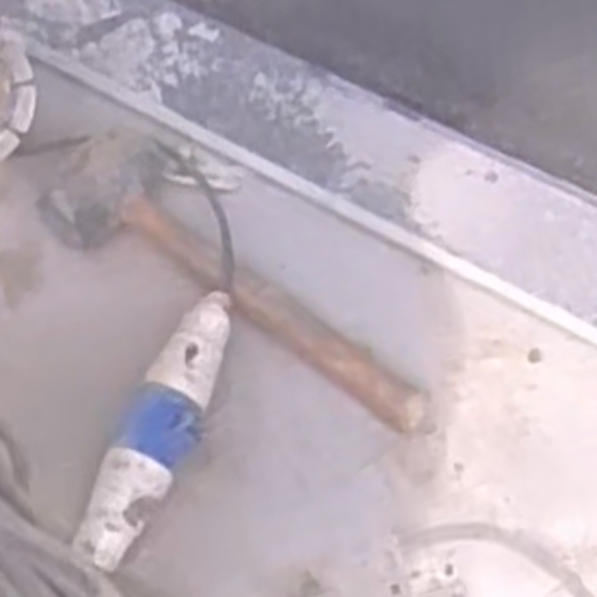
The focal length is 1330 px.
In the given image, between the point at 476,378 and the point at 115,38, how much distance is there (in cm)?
40.6

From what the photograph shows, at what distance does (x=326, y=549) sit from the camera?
0.909 metres

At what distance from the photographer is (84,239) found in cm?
100.9

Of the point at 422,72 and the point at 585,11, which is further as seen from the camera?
the point at 422,72

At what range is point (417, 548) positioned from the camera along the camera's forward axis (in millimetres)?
913

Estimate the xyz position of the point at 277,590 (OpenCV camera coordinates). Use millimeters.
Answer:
(-15, 195, 891)

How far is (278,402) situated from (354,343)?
0.077 m

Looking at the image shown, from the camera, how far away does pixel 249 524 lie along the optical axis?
0.917 m

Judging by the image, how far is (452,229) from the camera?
3.353ft

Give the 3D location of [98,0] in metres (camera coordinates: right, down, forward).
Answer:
(-0.167, -0.248, 1.100)

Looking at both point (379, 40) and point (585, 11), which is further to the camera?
point (379, 40)

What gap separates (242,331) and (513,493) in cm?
22.3

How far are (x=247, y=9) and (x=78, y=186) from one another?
235 millimetres

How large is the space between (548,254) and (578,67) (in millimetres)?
140

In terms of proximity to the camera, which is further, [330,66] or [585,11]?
[330,66]

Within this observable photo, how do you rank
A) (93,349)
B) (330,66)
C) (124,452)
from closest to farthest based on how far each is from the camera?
1. (124,452)
2. (93,349)
3. (330,66)

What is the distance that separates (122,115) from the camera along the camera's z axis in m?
1.088

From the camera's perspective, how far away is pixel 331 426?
0.958 m

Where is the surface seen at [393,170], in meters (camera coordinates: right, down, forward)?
(0.073, -0.098, 1.028)

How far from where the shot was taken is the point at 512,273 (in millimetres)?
1012

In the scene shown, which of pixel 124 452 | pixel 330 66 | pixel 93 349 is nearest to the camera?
pixel 124 452

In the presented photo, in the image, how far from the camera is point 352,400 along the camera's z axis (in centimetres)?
95.4

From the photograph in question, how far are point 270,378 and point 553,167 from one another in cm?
28.7
